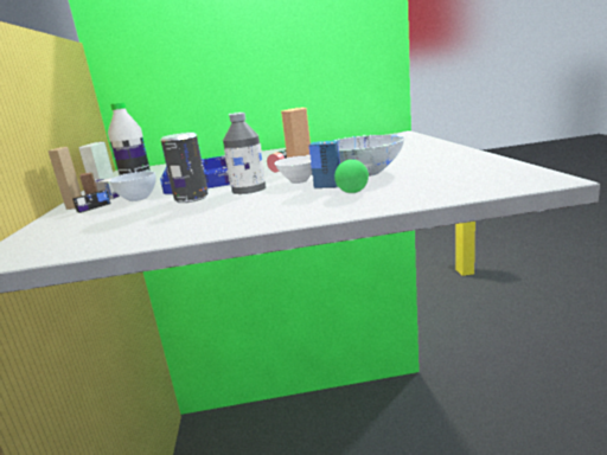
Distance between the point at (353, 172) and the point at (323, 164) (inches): 3.6
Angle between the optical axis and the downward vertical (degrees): 71
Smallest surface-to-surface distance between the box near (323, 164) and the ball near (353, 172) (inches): 0.9
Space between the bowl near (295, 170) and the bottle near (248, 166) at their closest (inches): 0.9
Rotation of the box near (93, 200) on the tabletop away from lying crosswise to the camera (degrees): 51
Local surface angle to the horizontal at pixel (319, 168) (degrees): 90
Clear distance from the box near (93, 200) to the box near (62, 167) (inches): 1.4
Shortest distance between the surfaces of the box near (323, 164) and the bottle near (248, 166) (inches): 4.0
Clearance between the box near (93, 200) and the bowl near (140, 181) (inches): 0.5
